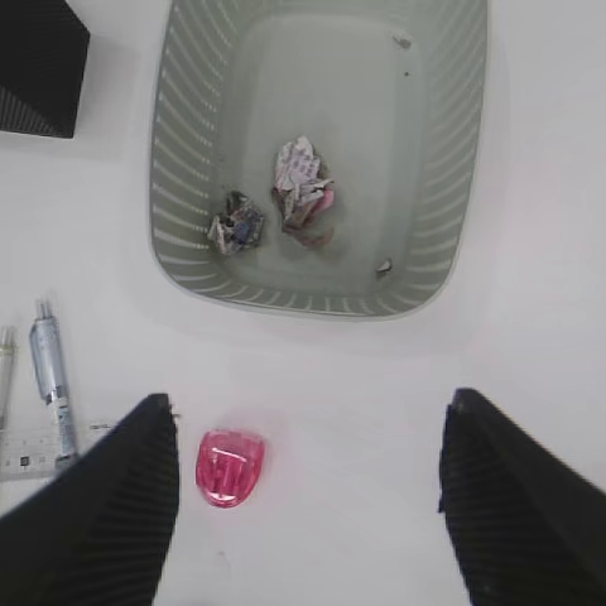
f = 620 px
Prompt: With 12 o'clock as straight ahead, which is closer to the direction of the grey pen at [47, 350] for a viewer at the camera looking where it looks: 9 o'clock or 3 o'clock?
[A] 3 o'clock
[B] 9 o'clock
Response: [B] 9 o'clock

Prompt: For the pink sharpener at [231, 455] to have a smaller x coordinate than the grey pen at [47, 350], which way must the x-axis increase across the image: left or right?
[A] left
[B] right
Response: [A] left

Prompt: Sorting the grey pen at [47, 350] and the pink sharpener at [231, 455] by pixel row counted from the top, smallest first, which ends up first in the list: the pink sharpener at [231, 455] or the grey pen at [47, 350]?
[A] the pink sharpener
[B] the grey pen
Response: [B] the grey pen

